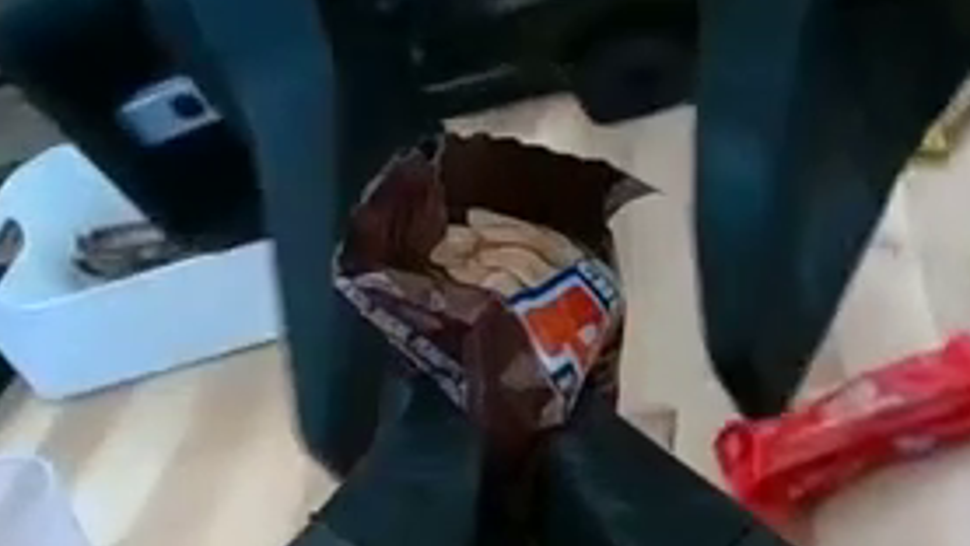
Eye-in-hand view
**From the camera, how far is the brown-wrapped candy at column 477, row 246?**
107 millimeters.

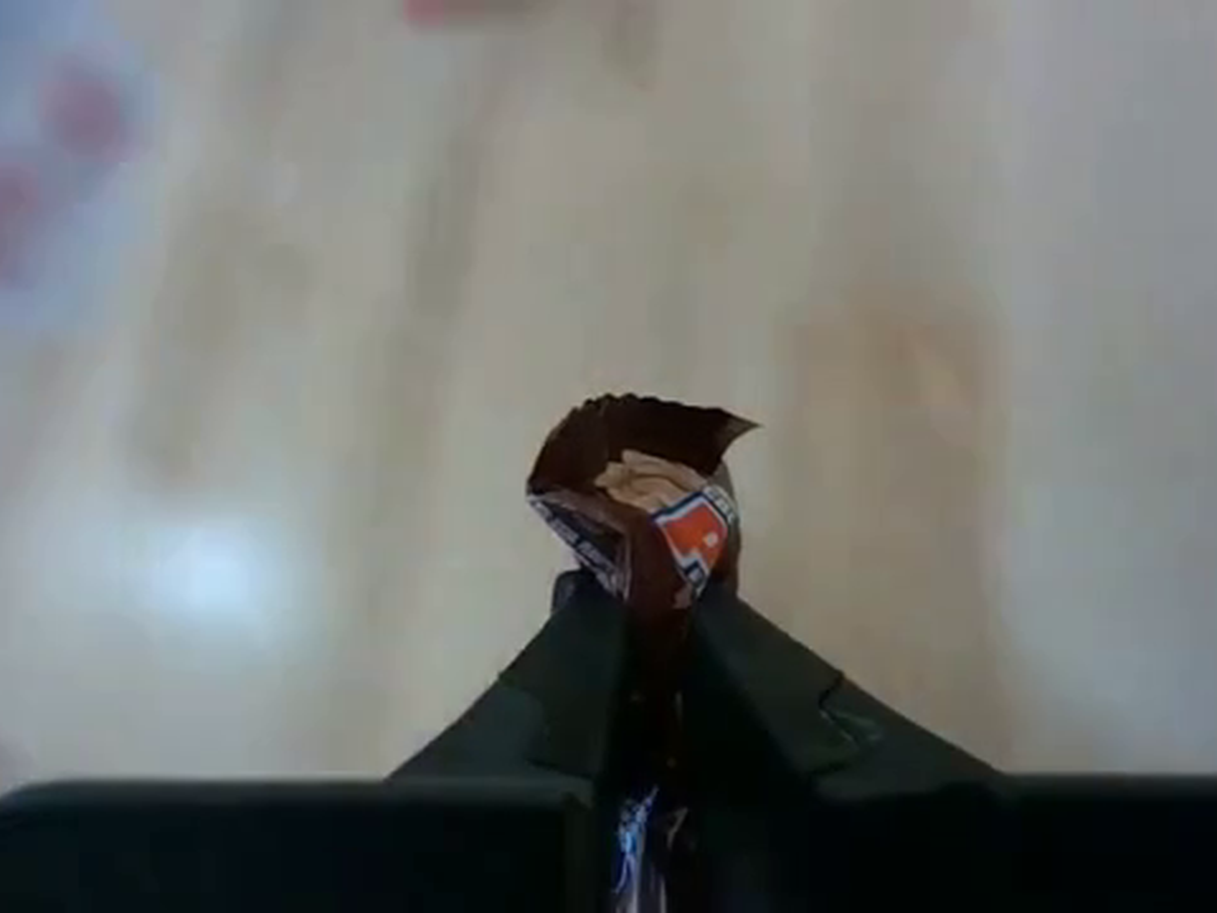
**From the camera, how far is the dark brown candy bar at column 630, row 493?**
105 millimeters.

